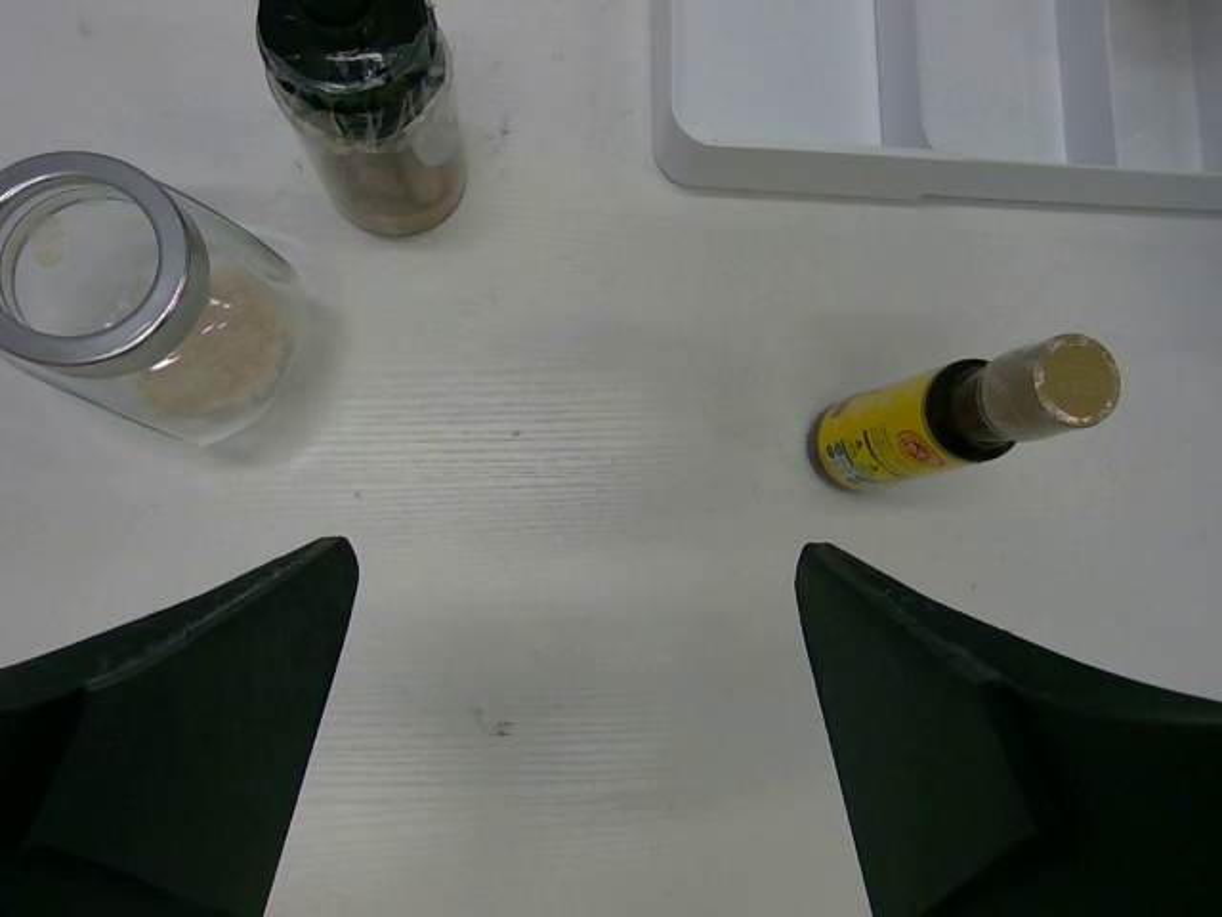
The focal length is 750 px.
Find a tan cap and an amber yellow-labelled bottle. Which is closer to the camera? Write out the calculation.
Tan cap: pixel (1054, 386), depth ≈ 20.7 cm
Amber yellow-labelled bottle: pixel (961, 415), depth ≈ 24.2 cm
Depths: 20.7 < 24.2
Closer to the camera: tan cap
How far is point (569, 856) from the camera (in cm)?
32.0
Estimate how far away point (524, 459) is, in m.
0.336
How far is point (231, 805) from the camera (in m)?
0.103
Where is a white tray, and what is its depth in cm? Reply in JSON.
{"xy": [995, 100], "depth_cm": 38.0}
